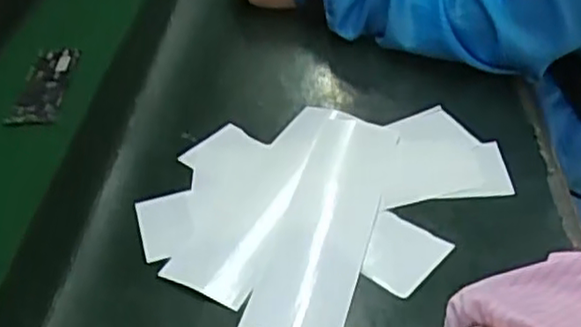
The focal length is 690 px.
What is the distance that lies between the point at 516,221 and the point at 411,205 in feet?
0.24

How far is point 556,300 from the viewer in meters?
0.35

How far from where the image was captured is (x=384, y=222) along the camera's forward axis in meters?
0.48

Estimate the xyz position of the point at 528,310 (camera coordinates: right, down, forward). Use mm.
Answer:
(122, 75, 356)

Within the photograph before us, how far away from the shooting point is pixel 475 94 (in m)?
0.58

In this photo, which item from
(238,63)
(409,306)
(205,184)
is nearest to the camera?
(409,306)

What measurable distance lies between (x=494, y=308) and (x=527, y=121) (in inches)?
9.62

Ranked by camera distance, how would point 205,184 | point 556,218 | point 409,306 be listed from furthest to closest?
point 205,184 > point 556,218 > point 409,306

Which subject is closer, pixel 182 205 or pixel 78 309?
pixel 78 309

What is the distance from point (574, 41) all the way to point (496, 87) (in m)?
0.08

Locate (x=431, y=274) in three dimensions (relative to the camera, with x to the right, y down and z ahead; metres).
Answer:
(0.092, 0.072, 0.449)

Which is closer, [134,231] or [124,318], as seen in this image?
[124,318]

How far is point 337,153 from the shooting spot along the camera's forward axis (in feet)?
1.72

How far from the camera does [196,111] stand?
23.46 inches

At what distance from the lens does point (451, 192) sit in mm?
506

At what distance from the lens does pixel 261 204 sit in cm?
48.5

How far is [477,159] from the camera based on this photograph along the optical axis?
0.53 m

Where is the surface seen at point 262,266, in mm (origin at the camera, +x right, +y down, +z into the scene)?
(-18, 67, 452)

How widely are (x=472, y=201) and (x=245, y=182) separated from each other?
0.17m

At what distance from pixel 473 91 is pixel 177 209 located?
26.9 cm

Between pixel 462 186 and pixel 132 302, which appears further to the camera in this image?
pixel 462 186

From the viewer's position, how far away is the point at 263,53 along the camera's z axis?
2.194 feet

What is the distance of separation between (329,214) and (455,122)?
0.481 ft
